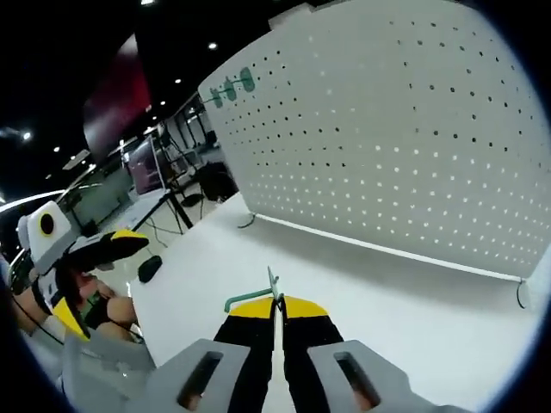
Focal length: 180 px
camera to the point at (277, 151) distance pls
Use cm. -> approximately 30.4 cm
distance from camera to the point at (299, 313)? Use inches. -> approximately 3.3 in
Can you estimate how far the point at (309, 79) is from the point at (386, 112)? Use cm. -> approximately 10.4 cm
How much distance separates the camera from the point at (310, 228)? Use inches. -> approximately 15.3 in
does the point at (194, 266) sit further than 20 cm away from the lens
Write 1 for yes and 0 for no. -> 1
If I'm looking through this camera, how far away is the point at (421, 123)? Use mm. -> approximately 133 mm
